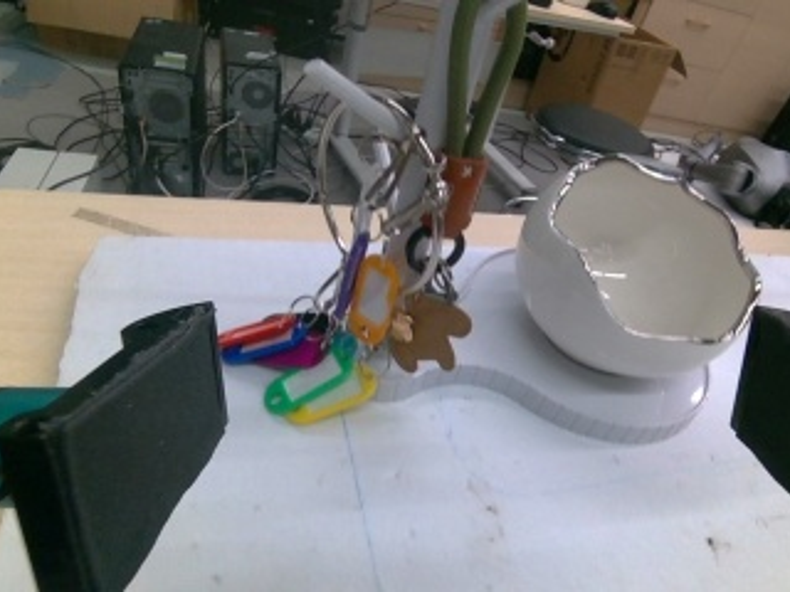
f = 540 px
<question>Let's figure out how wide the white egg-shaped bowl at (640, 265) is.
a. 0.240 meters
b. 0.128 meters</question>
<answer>b</answer>
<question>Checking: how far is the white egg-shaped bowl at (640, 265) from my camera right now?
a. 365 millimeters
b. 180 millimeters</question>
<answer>a</answer>
